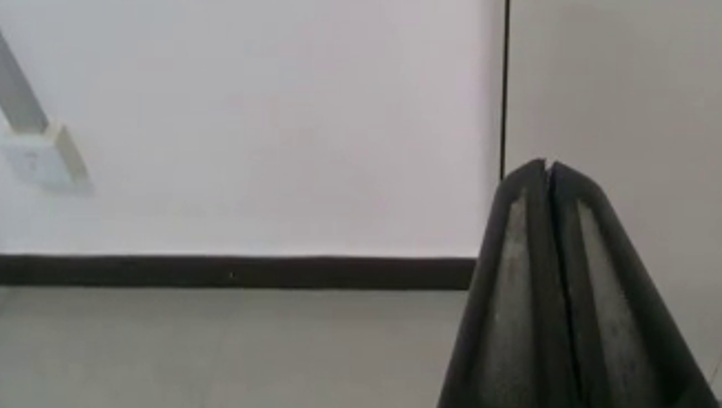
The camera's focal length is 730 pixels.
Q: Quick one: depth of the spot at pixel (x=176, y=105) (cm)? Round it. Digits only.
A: 92
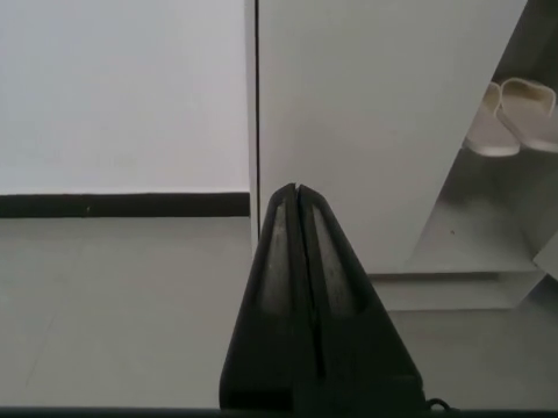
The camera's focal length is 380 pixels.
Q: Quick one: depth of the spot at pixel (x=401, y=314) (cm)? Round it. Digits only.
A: 72
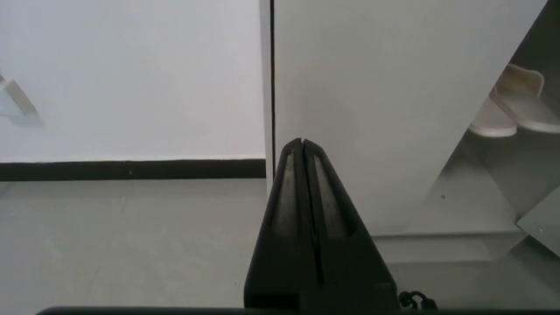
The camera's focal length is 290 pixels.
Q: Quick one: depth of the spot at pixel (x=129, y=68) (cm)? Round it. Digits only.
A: 57
